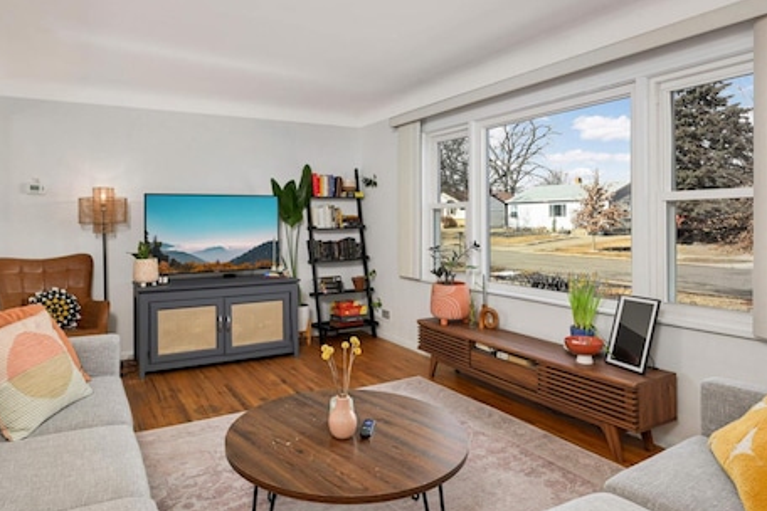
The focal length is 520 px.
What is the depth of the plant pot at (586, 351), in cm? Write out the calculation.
Edge pixels: (564, 344), (604, 344)
Actual span ≈ 23.2 cm
Apparent span = 604 - 564 = 40 px
Depth = focal length * actual span / apparent span = 520 * 23.2 / 40 = 301.6 cm
